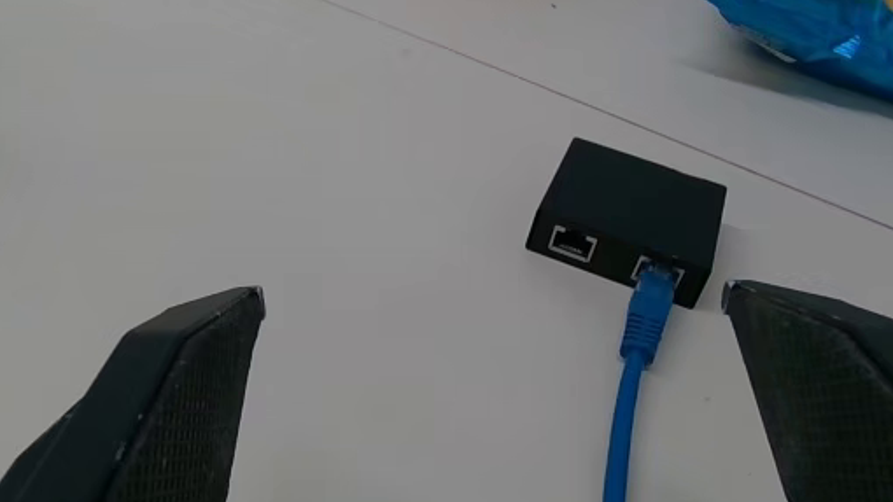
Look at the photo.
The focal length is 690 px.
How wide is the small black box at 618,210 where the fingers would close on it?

2.1 in

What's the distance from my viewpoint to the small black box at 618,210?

8.7 in

